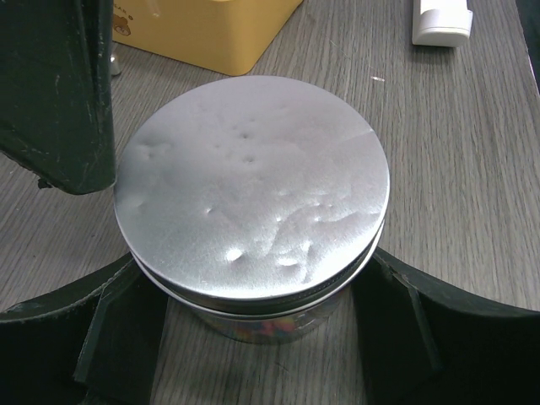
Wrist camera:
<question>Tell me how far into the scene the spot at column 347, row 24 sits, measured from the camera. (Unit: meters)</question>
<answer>0.242 m</answer>
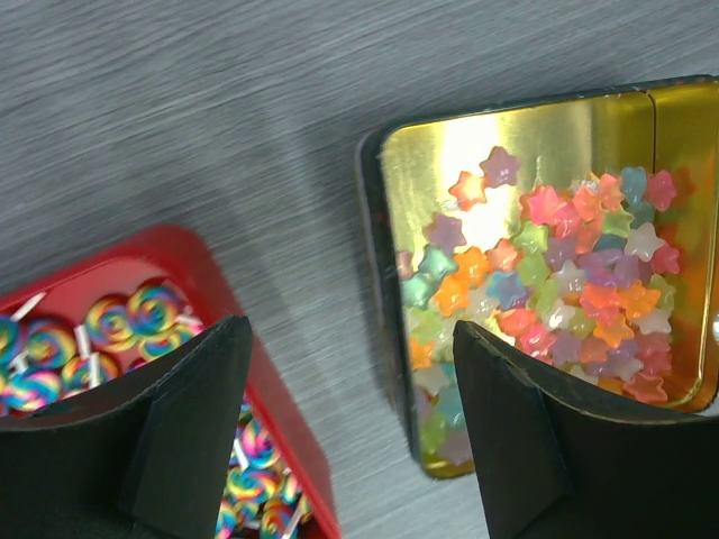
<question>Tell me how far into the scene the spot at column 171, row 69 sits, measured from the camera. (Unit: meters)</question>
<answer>0.199 m</answer>
